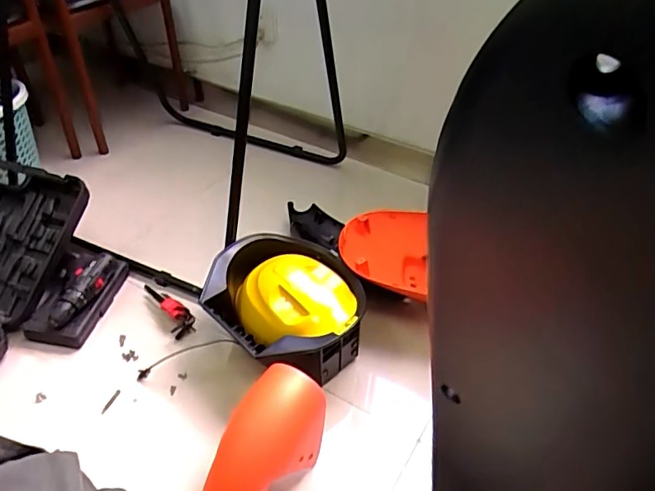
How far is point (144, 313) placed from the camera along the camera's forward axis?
1.08 m

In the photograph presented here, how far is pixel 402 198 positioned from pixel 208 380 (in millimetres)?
703

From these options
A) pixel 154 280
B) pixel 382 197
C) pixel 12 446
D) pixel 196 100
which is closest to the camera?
pixel 12 446

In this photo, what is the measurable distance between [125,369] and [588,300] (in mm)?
915

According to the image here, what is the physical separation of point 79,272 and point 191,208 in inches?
14.82

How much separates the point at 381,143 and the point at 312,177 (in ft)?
0.72

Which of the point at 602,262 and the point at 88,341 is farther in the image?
the point at 88,341

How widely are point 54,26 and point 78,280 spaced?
759 millimetres

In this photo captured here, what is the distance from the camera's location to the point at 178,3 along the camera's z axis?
2.03 metres

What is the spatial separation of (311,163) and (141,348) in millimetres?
715

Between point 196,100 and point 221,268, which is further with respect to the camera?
point 196,100

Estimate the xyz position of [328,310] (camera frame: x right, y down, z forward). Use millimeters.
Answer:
(1, 118, 950)

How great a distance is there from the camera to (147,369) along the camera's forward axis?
0.99 meters

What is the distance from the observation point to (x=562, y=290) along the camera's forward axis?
26.6cm

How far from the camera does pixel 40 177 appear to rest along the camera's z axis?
1.12 meters

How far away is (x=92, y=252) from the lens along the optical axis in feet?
3.95

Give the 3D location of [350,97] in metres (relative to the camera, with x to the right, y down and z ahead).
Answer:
(0.056, -0.363, 1.295)

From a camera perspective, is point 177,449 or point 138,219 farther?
point 138,219

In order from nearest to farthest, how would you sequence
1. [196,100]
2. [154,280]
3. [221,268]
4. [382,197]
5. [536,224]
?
[536,224] → [221,268] → [154,280] → [382,197] → [196,100]

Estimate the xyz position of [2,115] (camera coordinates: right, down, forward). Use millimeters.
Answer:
(-772, -307, 1236)

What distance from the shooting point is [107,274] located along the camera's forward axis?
1106 millimetres

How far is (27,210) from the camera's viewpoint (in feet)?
3.69

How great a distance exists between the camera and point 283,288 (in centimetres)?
95.7
